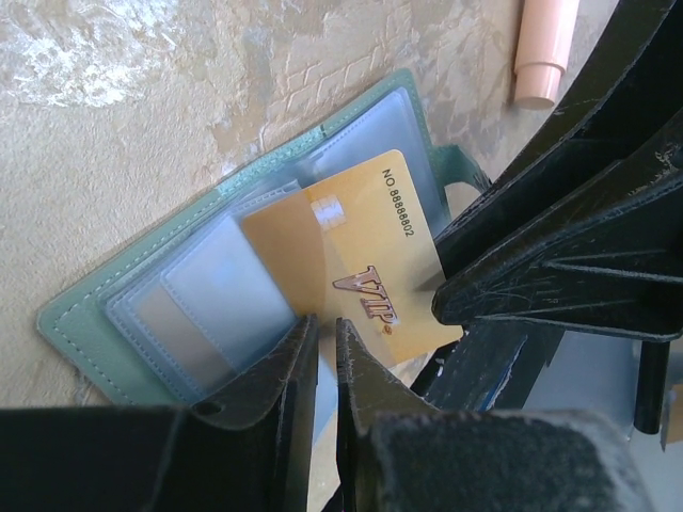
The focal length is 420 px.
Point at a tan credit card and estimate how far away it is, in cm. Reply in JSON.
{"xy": [345, 245], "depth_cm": 14.2}
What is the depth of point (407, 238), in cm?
14.4
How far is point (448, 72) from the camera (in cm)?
21.6
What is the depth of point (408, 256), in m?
0.145
